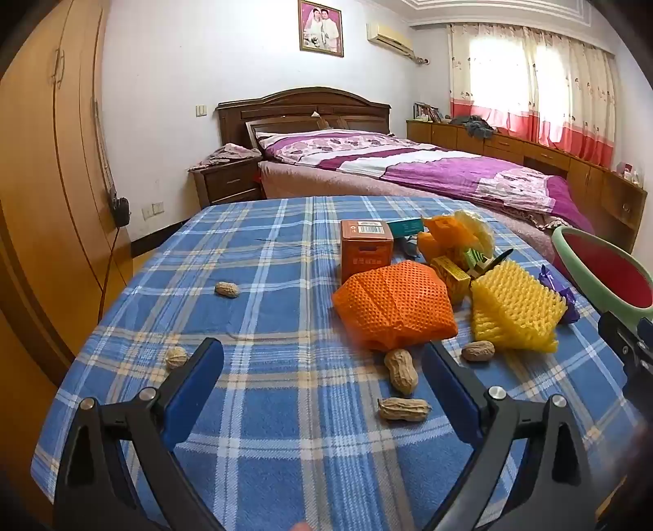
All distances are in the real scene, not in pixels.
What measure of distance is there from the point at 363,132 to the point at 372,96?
0.748 metres

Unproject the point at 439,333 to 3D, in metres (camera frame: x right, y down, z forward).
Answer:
(0.077, 0.042, 0.150)

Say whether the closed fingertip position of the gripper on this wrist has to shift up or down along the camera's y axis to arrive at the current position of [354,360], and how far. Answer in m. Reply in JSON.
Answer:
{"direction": "down", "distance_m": 0.026}

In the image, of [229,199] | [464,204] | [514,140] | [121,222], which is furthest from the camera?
[514,140]

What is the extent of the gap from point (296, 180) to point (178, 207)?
1.014 m

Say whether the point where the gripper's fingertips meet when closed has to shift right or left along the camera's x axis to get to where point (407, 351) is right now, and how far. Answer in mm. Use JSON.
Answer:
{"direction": "right", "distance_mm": 55}

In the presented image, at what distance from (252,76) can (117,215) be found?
1.518 meters

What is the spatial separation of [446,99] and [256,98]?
2708 millimetres

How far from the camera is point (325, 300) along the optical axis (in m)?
0.216

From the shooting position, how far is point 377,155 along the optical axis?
1.475 metres

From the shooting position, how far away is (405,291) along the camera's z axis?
0.165 meters

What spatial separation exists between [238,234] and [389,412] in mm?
308

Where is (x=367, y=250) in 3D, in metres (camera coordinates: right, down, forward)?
(0.038, -0.017, 0.211)

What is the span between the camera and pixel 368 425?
0.396ft

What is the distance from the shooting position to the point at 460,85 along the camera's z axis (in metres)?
2.326

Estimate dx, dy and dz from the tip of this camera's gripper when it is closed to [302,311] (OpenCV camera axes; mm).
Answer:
(-17, -1, 76)

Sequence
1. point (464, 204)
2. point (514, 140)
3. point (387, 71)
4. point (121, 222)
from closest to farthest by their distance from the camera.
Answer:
point (464, 204)
point (121, 222)
point (514, 140)
point (387, 71)

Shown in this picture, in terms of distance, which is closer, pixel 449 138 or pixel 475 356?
pixel 475 356

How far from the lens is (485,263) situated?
0.231 meters

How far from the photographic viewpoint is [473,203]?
2.467 feet

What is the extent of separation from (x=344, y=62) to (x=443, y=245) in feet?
9.376

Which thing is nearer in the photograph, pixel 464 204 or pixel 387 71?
pixel 464 204

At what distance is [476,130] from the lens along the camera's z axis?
2278mm

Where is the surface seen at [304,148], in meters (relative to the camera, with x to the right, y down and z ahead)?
(-0.137, -0.875, 1.654)

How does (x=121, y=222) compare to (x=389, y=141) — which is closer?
(x=121, y=222)

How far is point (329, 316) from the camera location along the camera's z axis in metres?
0.200

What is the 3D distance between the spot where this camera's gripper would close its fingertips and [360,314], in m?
0.045
